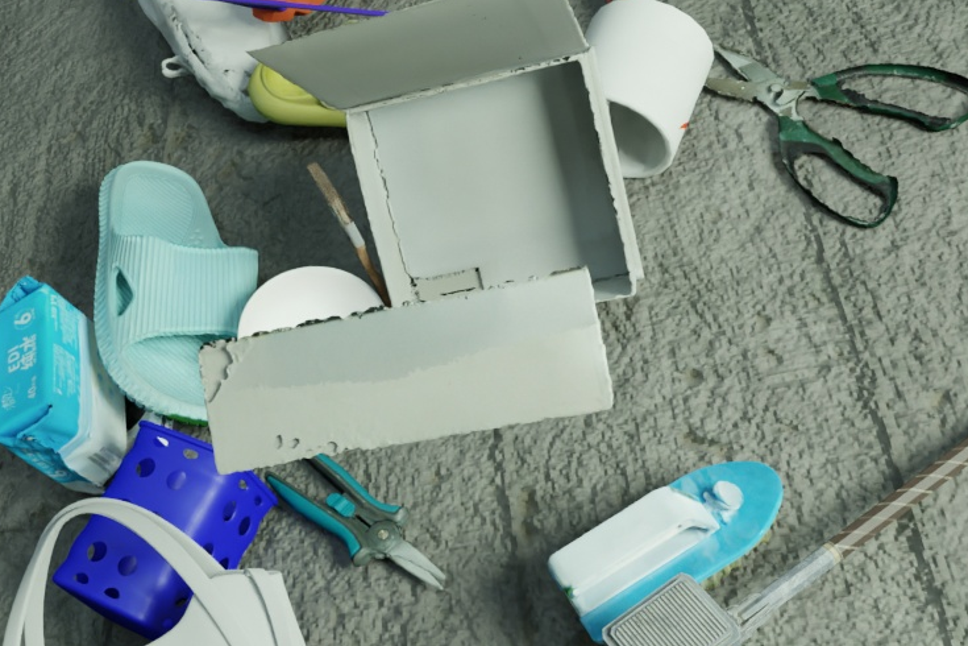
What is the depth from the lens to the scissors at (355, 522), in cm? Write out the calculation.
Edge pixels: (306, 460), (444, 579)
Physical size across the line of sight ≈ 11.6 cm
Size in the image = √((444 − 306)² + (579 − 460)²) = 182 px
Focal length ≈ 1210 px
Depth = focal length × physical size ÷ size in the image = 1210 × 11.6 ÷ 182 = 77.1 cm
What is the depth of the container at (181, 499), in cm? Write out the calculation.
Edge pixels: (209, 444), (102, 616)
Physical size across the line of sight ≈ 12.9 cm
Size in the image = √((209 − 102)² + (616 − 444)²) = 203 px
Depth = focal length × physical size ÷ size in the image = 1210 × 12.9 ÷ 203 = 76.9 cm
